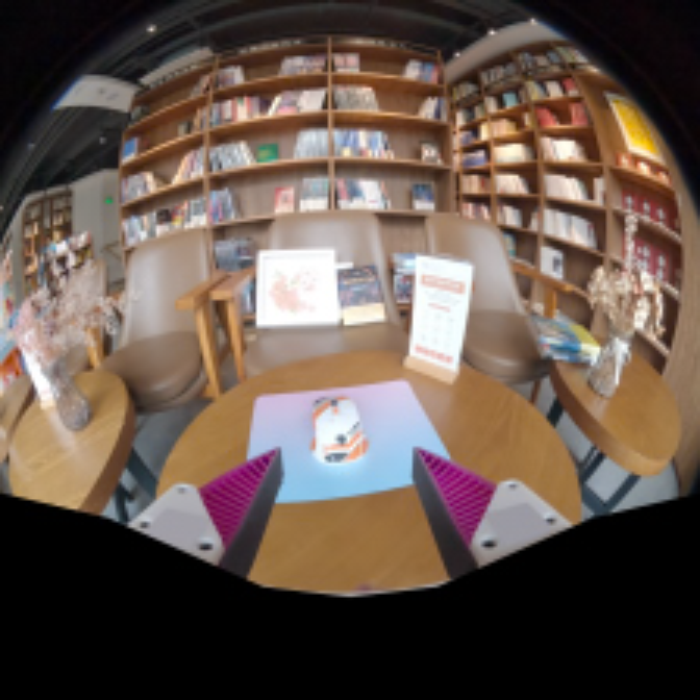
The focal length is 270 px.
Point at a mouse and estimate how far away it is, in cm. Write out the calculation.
Position in the image: (339, 435)
Edges: (314, 429), (360, 429)
Apparent size = 360 - 314 = 46 px
Real size ~ 5.7 cm
Distance from the camera = focal length * real size / apparent size = 270 * 5.7 / 46 = 33.5 cm
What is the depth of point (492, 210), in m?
2.498
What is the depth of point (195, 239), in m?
0.922
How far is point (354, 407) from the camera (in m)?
0.355
